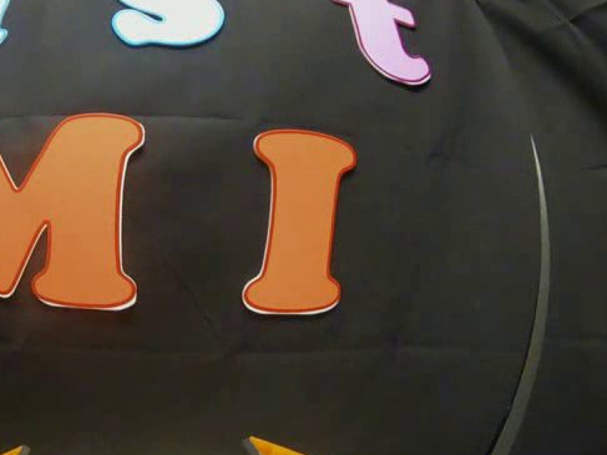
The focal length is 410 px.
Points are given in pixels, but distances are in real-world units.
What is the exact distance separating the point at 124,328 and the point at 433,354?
56.0 cm

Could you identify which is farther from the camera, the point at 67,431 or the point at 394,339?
the point at 394,339

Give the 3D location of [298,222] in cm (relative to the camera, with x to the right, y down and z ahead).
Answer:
(-0.7, -0.8, 60.3)

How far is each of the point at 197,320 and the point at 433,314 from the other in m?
0.428

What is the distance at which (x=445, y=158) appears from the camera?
0.713 m

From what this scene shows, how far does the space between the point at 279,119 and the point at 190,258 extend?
0.275m

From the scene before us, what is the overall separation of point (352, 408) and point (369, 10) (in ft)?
2.714

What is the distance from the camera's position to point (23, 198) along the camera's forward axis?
467mm

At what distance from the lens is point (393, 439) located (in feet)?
2.298

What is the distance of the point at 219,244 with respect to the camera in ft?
1.858

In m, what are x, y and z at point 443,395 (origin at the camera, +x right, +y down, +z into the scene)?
(0.321, 0.350, 0.726)

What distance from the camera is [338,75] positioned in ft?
2.111

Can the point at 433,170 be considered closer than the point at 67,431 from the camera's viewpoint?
No

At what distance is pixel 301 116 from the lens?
613 mm

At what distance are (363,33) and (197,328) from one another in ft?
2.152

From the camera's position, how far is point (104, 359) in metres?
0.514

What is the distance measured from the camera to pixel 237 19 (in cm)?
59.8

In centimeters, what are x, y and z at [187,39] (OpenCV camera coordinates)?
(-14.9, -34.6, 56.8)

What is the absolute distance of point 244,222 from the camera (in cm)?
57.8

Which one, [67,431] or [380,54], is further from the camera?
[380,54]

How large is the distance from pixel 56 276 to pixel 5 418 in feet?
1.033
